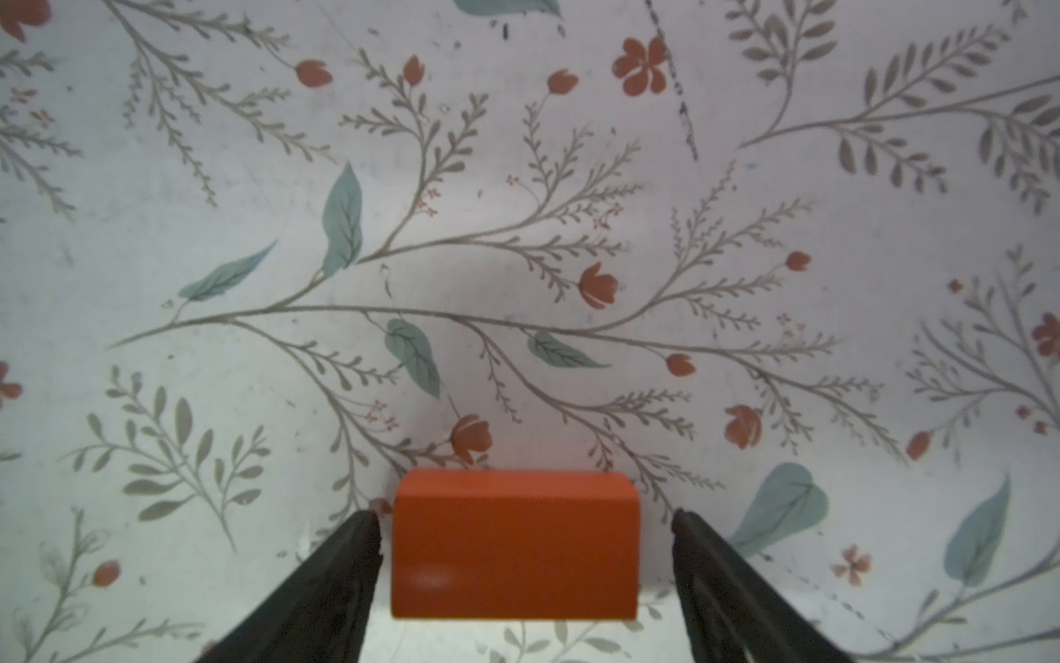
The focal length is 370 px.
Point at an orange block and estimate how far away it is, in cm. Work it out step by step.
Pixel: (509, 544)
Edge pixels: (393, 542), (638, 547)
Size in pixels = √((638 - 393)² + (547 - 542)²) = 245 px
Physical size ≈ 5.9 cm
Depth = focal length · physical size / size in pixels = 370 · 5.9 / 245 = 8.9 cm
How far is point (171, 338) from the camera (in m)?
0.102
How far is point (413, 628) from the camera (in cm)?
10.3
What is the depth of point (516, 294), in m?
0.105
